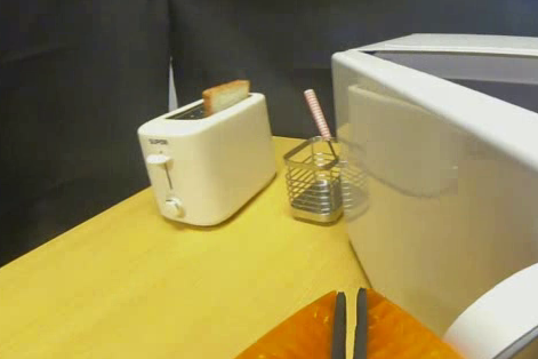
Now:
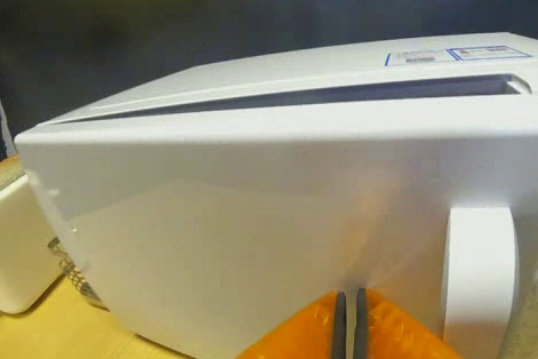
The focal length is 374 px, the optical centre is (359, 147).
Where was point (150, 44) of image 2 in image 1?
[357, 11]
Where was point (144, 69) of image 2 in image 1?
[348, 32]
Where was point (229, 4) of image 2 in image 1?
out of view
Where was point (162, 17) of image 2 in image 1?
out of view
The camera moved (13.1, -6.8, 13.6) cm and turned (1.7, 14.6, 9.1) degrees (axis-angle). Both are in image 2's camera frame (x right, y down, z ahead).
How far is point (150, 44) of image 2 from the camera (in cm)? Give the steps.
Match in image 1: (357, 11)
Lens distortion: too large to triangulate
Depth: about 55.7 cm
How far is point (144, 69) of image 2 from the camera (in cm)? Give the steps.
Match in image 1: (348, 32)
Lens distortion: too large to triangulate
Depth: about 57.4 cm
